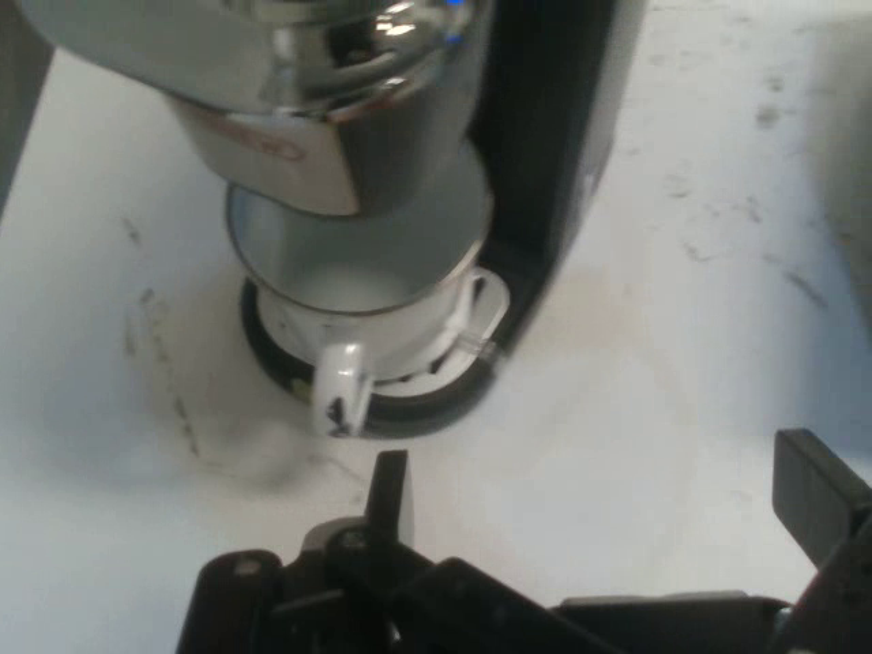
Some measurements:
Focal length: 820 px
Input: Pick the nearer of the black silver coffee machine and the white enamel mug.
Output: black silver coffee machine
